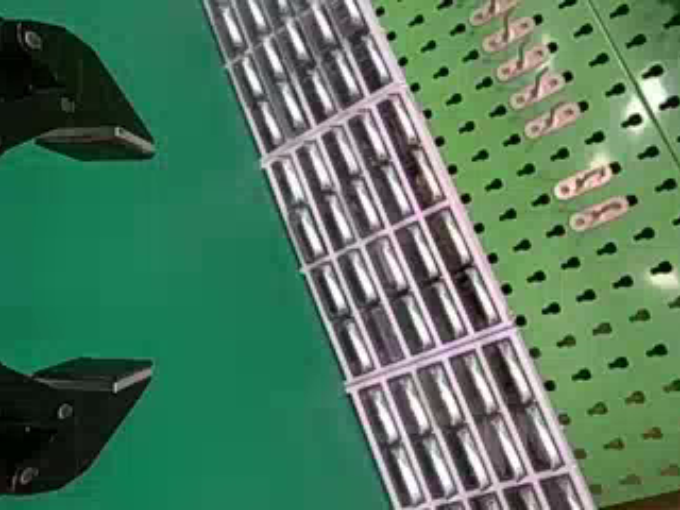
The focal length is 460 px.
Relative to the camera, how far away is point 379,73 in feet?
1.946

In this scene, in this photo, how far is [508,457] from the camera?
51.8 cm

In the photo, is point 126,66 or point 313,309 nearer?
point 126,66

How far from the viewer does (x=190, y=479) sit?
363 mm

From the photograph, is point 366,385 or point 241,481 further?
point 366,385

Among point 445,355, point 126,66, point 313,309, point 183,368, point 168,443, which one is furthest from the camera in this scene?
point 313,309

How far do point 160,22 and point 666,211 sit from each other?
70.0 centimetres

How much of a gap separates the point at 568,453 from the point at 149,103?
23.57 inches

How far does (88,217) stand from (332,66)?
378 millimetres

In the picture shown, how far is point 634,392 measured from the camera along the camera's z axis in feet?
2.005

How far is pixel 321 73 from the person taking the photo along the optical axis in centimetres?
61.8

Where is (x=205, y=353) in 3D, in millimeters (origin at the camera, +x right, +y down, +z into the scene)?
(-124, 91, 423)

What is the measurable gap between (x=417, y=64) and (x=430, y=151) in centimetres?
24.2

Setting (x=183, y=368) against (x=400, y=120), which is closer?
(x=183, y=368)

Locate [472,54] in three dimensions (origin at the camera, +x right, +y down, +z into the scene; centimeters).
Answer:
(20.7, -31.3, 70.9)

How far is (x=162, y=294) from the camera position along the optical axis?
0.408 m

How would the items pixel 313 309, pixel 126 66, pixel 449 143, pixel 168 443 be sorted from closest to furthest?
pixel 168 443, pixel 126 66, pixel 313 309, pixel 449 143

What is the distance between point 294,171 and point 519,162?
33.1 cm

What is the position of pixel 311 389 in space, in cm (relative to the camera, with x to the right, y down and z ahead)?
(-3.3, 15.9, 53.9)

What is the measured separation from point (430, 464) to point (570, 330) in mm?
279

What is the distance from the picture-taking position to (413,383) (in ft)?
1.839

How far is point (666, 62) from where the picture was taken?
23.98 inches

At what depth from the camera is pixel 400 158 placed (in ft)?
1.897
